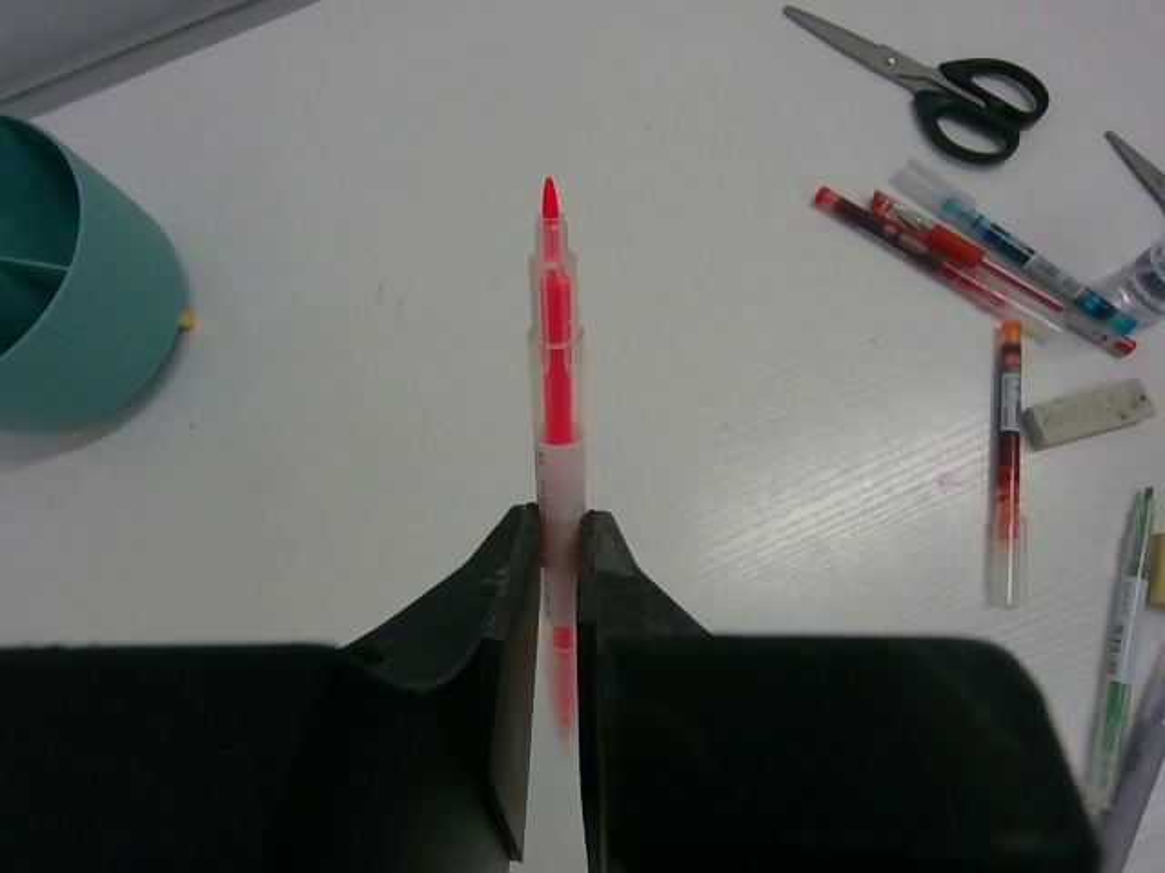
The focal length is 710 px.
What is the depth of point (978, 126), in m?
0.39
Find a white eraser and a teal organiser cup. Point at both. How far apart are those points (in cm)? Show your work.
White eraser: pixel (1078, 417), depth ≈ 33.4 cm
Teal organiser cup: pixel (91, 273), depth ≈ 32.4 cm
Difference across the image ≈ 46.6 cm
Depth difference = 33.4 - 32.4 = 1.0 cm
Total distance = sqrt(difference across the image^2 + depth difference^2) = sqrt(46.6^2 + 1.0^2) = 46.6 cm
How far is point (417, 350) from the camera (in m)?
0.39
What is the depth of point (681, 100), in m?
0.41
